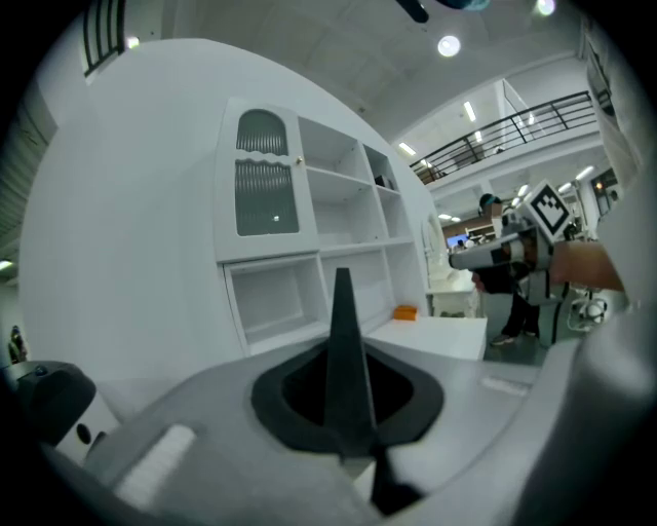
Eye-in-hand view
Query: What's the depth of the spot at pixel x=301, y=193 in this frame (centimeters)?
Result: Around 48.7 cm.
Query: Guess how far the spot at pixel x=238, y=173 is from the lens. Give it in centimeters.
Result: Around 38.0 cm.
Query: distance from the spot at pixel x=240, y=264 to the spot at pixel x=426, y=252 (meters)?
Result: Around 1.759 m.
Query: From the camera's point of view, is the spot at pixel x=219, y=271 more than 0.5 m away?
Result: No.
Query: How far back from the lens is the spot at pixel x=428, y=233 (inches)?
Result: Around 64.2 in.
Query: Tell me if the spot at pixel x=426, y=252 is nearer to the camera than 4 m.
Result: Yes.
